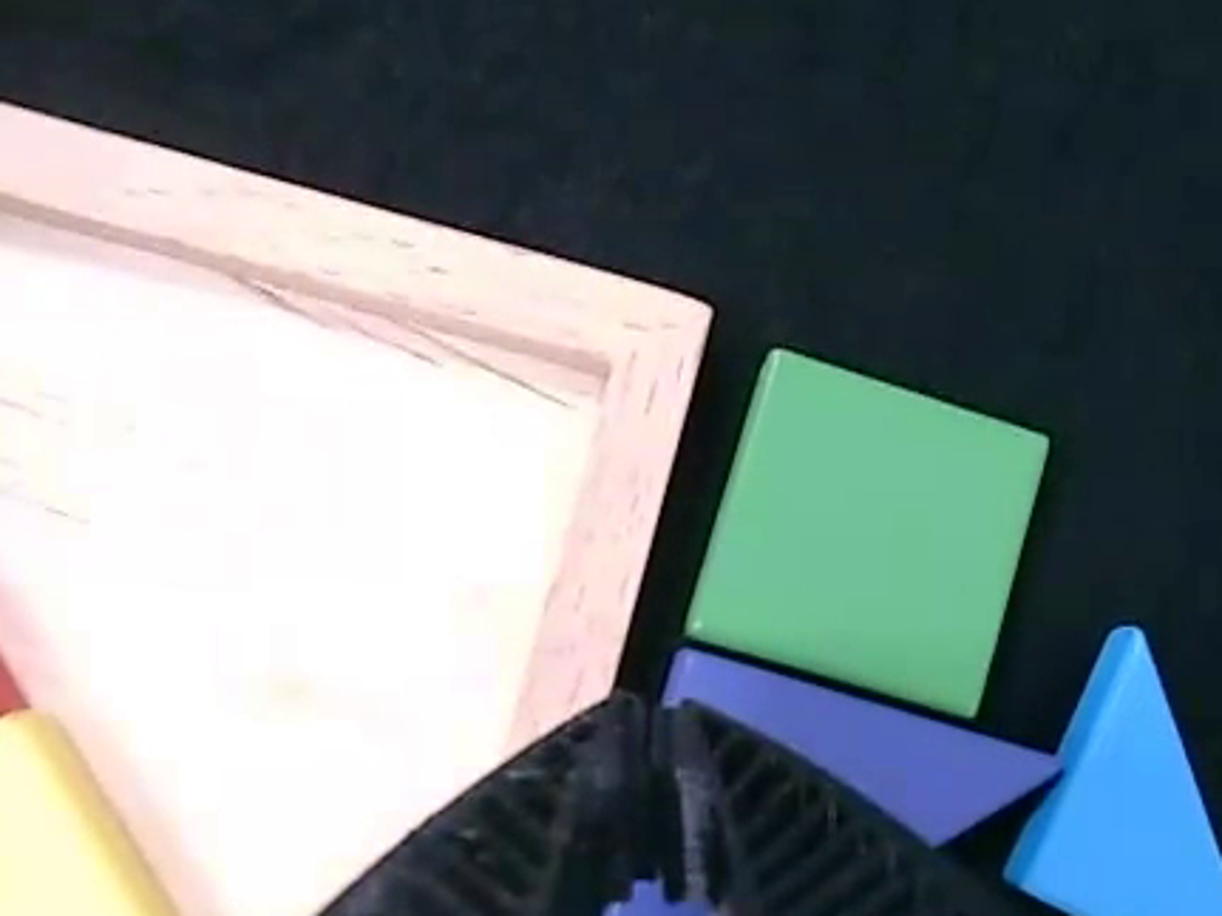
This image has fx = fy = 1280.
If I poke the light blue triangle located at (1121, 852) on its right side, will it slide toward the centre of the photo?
Yes.
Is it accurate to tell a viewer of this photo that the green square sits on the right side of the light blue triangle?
No.
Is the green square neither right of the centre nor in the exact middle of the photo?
No.
